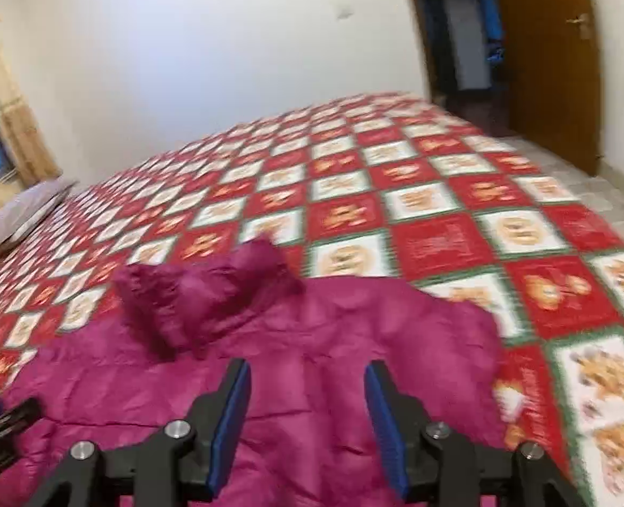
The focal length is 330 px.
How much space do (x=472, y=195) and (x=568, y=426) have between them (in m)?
0.305

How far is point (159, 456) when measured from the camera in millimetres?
60

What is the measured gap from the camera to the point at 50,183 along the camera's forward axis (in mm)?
1240

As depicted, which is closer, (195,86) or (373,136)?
(373,136)

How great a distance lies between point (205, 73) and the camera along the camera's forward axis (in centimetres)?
176.8

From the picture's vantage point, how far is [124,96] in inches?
68.94

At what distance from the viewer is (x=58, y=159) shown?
1.618 m

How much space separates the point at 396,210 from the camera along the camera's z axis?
1.291 feet

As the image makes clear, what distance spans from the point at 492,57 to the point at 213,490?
14.592 feet

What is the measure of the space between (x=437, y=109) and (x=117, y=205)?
0.910 metres

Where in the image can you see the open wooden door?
(553, 43)

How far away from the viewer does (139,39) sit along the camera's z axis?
1.563 m

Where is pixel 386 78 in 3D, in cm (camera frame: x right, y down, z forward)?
(48.7, -114.3, 188.0)

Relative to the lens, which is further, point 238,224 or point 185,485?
point 238,224

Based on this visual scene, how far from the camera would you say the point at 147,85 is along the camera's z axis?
1748 millimetres

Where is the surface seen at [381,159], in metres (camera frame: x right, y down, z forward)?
(0.118, -0.161, 0.538)

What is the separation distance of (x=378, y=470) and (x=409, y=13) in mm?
2316

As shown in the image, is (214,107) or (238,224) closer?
(238,224)
